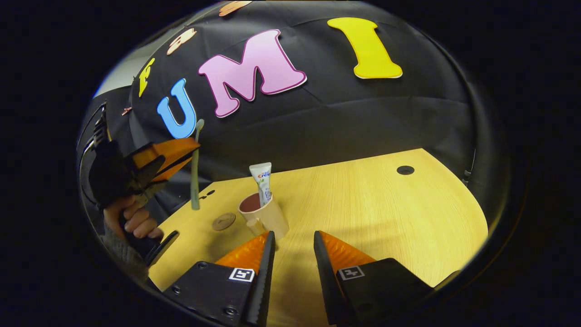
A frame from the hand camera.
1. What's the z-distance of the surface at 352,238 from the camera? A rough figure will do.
0.21 meters.
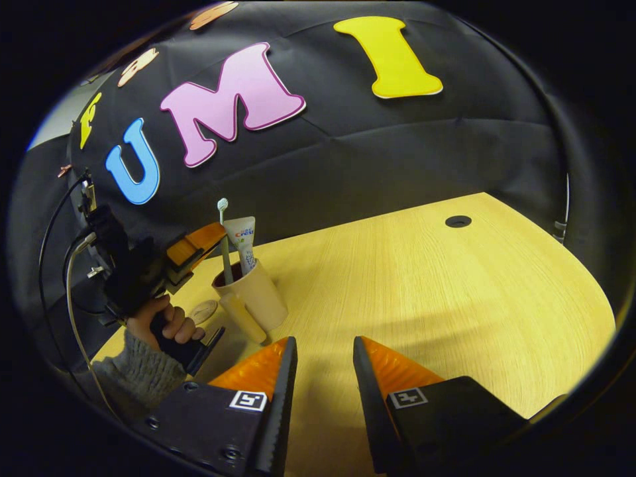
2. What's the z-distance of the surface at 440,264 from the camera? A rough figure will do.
0.26 meters.
